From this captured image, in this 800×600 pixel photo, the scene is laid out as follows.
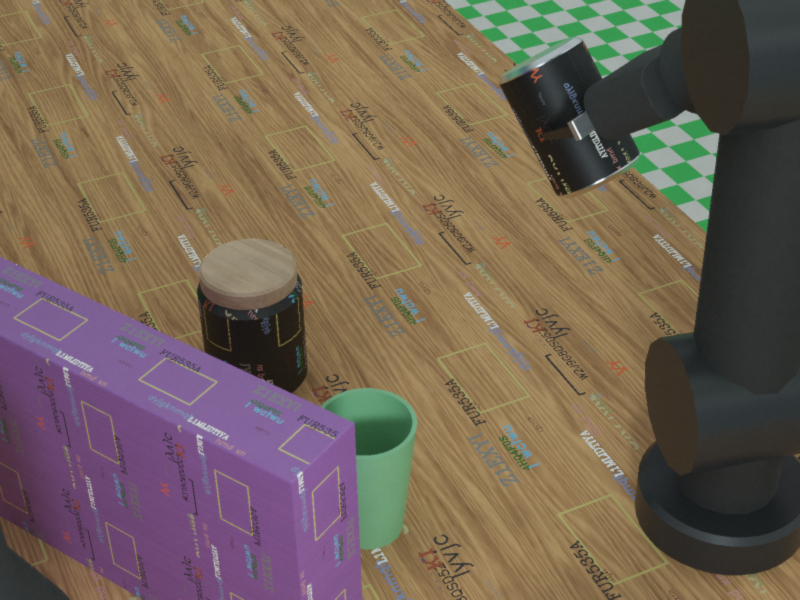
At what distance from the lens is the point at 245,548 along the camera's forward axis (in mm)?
804

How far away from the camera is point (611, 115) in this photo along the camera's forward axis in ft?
3.414

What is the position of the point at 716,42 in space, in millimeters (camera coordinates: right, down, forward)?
(163, -133, 741)

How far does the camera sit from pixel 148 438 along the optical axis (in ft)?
2.633

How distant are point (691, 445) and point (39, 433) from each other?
1.298 ft

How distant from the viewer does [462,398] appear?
106.1 centimetres

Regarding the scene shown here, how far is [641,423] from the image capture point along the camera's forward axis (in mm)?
1037

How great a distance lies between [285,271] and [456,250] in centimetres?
23.4

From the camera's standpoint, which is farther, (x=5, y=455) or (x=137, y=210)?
(x=137, y=210)

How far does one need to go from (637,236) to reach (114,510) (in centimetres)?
54.3

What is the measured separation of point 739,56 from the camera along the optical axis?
71.6 cm

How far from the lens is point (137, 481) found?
836 millimetres

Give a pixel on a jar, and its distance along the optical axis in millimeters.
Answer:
[254, 310], 1003 millimeters

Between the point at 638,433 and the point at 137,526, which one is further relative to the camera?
the point at 638,433

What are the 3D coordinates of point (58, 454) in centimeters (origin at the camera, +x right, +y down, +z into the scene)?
(-20.8, 9.4, 87.5)

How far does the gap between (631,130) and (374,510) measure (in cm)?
34.0

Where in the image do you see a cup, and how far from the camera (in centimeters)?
(382, 471), 89.2 centimeters

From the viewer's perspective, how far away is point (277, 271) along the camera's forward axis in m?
1.013

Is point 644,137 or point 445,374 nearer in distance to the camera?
point 445,374
